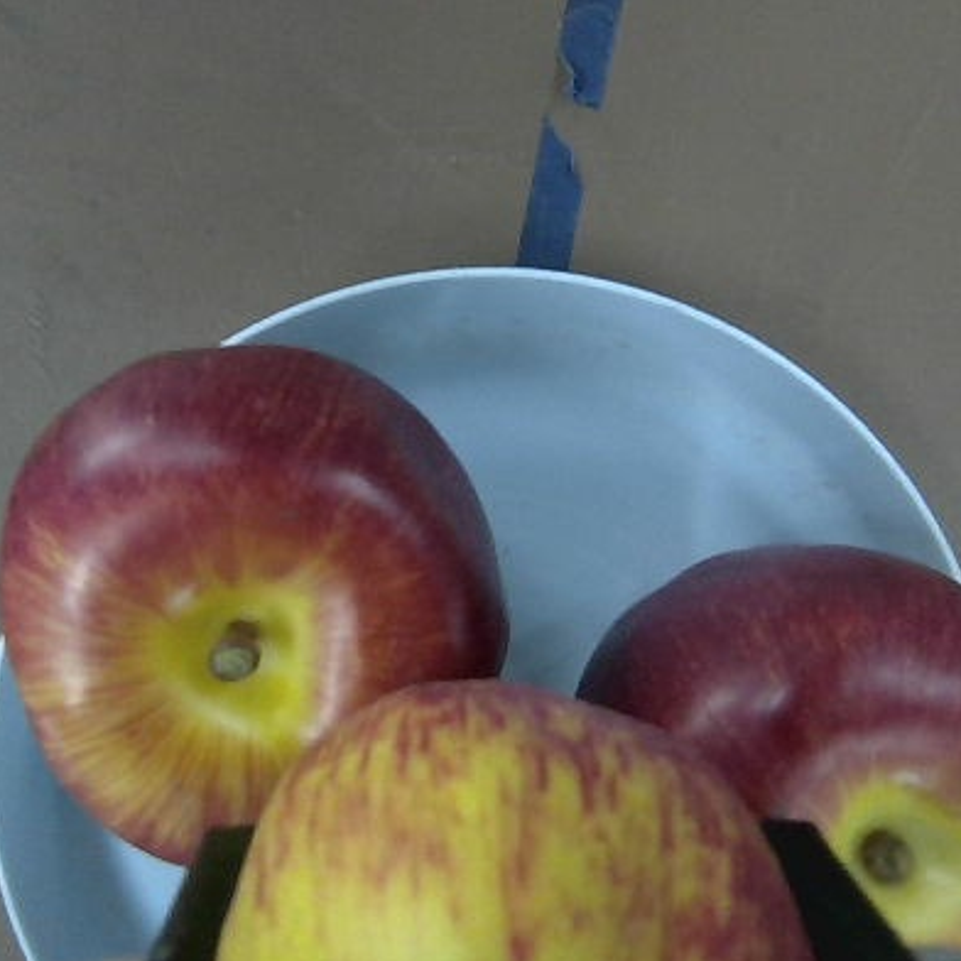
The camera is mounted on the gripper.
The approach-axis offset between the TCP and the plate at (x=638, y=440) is 5.8 cm.
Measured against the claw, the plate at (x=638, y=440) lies right.
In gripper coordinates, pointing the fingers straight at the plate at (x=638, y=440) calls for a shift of 2.8 cm right and 5.9 cm up.
